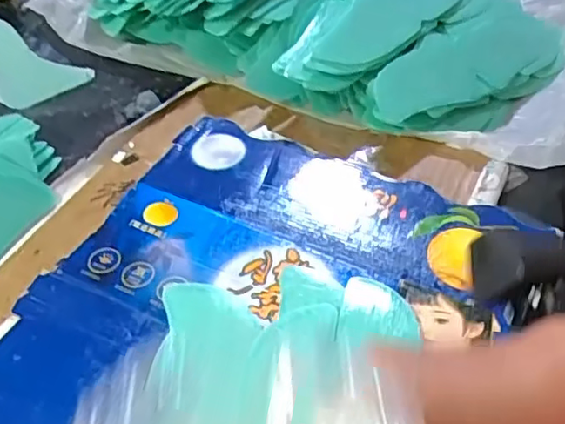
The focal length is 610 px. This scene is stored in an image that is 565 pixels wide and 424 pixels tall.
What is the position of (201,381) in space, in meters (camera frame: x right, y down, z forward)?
(-0.046, 0.098, 0.359)

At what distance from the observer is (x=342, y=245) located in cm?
42.5

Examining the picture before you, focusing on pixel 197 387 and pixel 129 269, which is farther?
pixel 129 269

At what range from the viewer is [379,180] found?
46.8 cm

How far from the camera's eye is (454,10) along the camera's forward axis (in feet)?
1.88

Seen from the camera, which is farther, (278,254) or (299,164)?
(299,164)

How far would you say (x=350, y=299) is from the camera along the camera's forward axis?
0.39m

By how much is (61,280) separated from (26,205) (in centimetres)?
8.5

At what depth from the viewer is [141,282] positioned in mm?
417

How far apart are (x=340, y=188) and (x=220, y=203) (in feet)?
0.30

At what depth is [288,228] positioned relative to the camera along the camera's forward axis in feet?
1.43

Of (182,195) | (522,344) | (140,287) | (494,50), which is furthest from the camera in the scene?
(494,50)

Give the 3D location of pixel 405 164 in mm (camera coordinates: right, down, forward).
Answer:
(101, -39, 489)

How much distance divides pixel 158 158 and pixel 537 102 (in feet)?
1.13

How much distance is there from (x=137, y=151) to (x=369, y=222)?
8.03 inches

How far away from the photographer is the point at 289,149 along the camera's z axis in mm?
503

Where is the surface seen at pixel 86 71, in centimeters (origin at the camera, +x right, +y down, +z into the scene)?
(-18.8, -13.6, 61.6)

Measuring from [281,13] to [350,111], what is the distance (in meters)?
0.11

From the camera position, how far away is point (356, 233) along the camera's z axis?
43.2 cm

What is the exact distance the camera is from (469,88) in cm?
52.6

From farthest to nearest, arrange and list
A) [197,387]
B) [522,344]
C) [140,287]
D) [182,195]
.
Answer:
[182,195] → [140,287] → [197,387] → [522,344]

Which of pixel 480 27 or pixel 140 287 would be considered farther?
pixel 480 27

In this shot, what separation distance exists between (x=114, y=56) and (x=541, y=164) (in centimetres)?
42.0
